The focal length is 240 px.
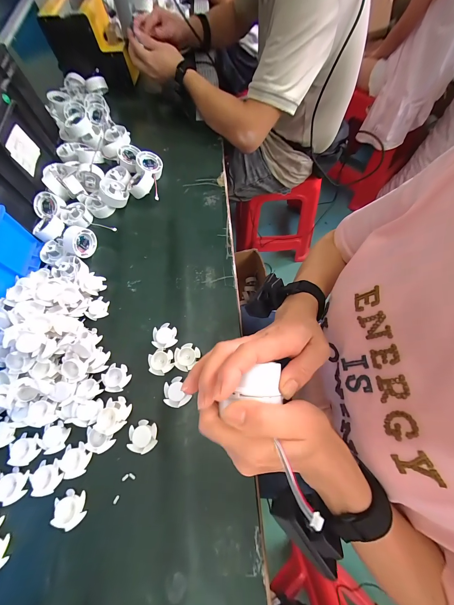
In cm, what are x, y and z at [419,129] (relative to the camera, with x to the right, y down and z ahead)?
(89.8, -80.4, 111.6)

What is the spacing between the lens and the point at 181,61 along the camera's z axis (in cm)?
53.9

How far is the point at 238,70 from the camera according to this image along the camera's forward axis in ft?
3.66

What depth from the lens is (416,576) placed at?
20.5cm

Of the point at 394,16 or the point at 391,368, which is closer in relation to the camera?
the point at 391,368

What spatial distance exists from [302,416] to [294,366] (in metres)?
0.04

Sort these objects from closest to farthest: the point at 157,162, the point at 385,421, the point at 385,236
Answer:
the point at 385,421 → the point at 385,236 → the point at 157,162

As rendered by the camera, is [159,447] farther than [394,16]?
No

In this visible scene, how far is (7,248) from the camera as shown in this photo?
0.40 m

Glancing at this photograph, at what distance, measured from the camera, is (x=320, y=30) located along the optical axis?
46.3 centimetres

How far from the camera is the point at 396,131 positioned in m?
1.03

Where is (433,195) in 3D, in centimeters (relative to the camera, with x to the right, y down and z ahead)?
(18.3, -9.5, 21.1)

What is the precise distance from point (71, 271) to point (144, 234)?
14.7cm

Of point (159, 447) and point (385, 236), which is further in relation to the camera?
point (159, 447)

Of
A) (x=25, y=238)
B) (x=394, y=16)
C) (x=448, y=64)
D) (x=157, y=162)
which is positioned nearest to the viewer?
(x=25, y=238)

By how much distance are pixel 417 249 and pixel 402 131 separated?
4.032 feet

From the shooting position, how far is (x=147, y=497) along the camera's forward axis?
1.000ft

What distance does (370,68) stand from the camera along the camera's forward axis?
3.902 ft

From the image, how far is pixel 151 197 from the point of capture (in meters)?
0.50

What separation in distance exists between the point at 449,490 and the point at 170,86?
77.7 centimetres

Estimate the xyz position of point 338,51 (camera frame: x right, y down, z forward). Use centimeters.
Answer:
(24.6, -55.1, 52.9)

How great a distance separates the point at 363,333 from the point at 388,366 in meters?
0.04

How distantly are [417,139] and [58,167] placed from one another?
1.53 meters
